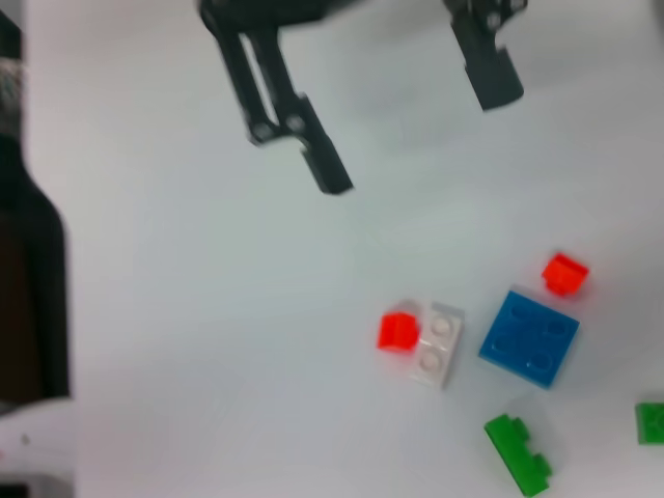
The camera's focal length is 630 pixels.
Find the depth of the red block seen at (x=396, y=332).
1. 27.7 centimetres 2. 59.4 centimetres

1

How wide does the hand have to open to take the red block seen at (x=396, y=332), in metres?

0.018 metres

